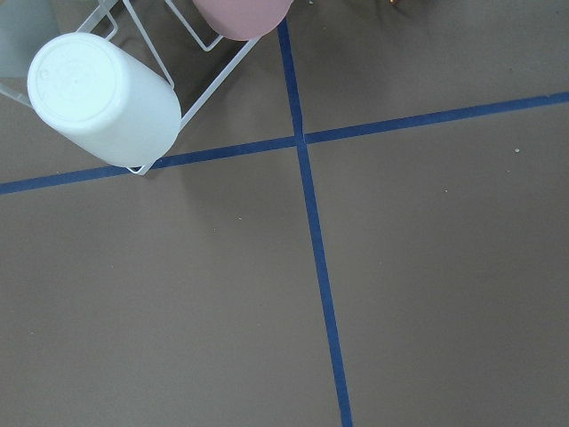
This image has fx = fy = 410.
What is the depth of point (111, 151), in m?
0.256
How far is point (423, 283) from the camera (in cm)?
37.9
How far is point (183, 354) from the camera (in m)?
0.379
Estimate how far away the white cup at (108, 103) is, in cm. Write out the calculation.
Physical size: about 9.5 cm
Endpoints: (36, 55), (171, 145)
Apparent size = sqrt((171 - 36)^2 + (145 - 55)^2) = 162 px
Depth = focal length * physical size / apparent size = 410 * 9.5 / 162 = 24.0 cm
